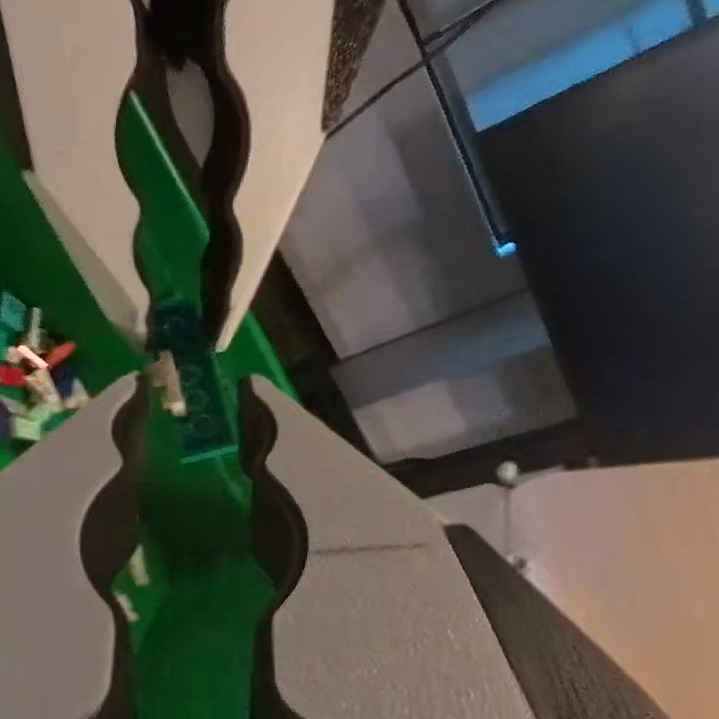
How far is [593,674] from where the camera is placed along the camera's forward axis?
79 millimetres

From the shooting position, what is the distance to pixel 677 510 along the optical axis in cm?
42.9

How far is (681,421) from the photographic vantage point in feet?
4.657

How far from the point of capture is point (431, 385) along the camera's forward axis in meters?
2.730

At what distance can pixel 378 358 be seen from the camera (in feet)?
9.636

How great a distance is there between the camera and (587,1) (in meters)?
2.525
